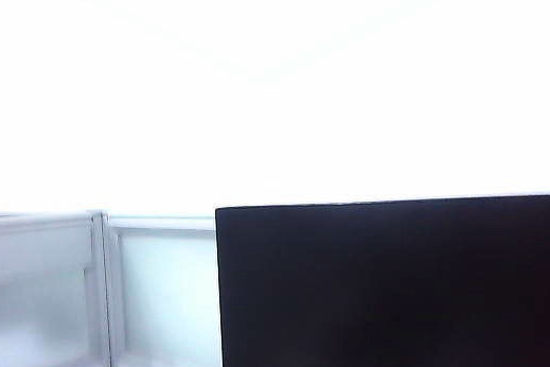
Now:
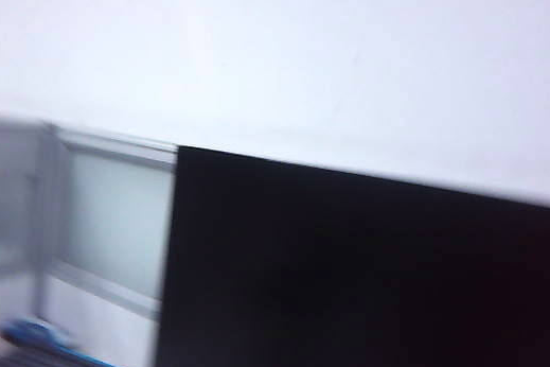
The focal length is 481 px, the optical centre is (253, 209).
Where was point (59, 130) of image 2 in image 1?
[108, 217]
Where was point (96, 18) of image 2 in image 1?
[129, 100]
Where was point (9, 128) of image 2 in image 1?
[58, 224]
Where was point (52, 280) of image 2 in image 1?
out of view
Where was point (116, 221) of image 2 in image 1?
[175, 300]
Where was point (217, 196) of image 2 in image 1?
[265, 255]
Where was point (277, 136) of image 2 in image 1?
[326, 178]
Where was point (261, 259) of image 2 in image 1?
[327, 322]
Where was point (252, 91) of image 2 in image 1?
[291, 137]
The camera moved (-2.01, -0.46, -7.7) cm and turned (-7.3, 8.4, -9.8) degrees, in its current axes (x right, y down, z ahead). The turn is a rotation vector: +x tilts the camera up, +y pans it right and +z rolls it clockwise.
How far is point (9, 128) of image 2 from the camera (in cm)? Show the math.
Match in image 1: (58, 224)
Lens distortion: small
Corrected for the turn = (58, 224) rotated by (7.3, -8.4, 9.8) degrees = (-26, 119)
Shift in x = -26 - 9 = -35 px
Pixels from centre = -26 - 253 = -279 px
Depth = (focal length × move right - pixels from centre × move ahead) / shift = (481 × (-2.01) - (-279) × (-7.7)) / (-35) = (-966.81 - 2148.3) / (-35) = -3115.11 / (-35) = 89.0 cm
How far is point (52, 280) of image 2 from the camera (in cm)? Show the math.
Match in image 1: out of view, so can't triangulate
Depth by eye ≈ 100.3 cm
